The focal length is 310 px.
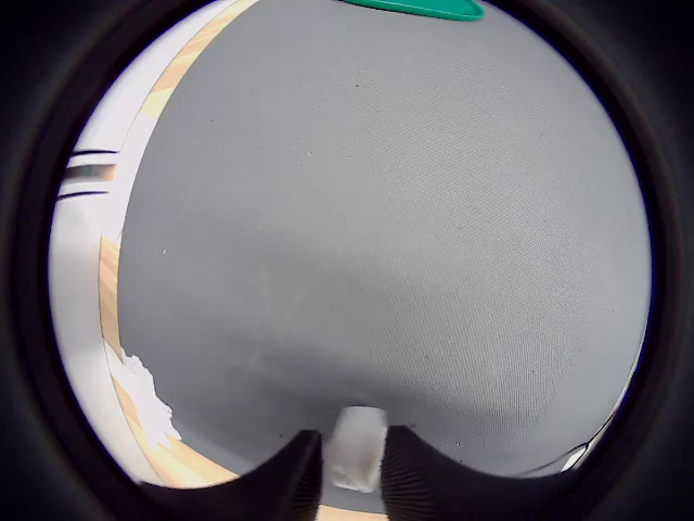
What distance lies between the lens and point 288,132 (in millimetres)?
81

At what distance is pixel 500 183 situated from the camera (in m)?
0.077

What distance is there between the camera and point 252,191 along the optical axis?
85 millimetres

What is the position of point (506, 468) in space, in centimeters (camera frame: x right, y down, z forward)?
(8.0, 10.2, 9.0)

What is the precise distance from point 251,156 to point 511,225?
8.1 centimetres

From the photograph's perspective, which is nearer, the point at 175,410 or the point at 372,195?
the point at 372,195

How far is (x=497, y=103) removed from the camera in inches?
2.86

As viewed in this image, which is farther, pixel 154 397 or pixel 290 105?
pixel 154 397

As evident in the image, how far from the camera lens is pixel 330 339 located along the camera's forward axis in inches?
3.46

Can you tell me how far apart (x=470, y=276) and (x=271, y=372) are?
68mm

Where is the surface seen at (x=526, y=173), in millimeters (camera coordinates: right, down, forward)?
(56, -31, 75)

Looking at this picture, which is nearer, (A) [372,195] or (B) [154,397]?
(A) [372,195]

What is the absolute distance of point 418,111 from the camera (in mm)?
77

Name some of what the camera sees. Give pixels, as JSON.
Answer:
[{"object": "green lid", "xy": [418, 8]}, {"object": "white terminal", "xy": [357, 447]}]

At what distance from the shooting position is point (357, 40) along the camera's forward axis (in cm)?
7.4

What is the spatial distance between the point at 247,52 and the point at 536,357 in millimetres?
159

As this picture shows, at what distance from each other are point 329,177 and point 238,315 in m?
0.050

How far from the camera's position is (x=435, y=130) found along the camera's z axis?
7.7cm
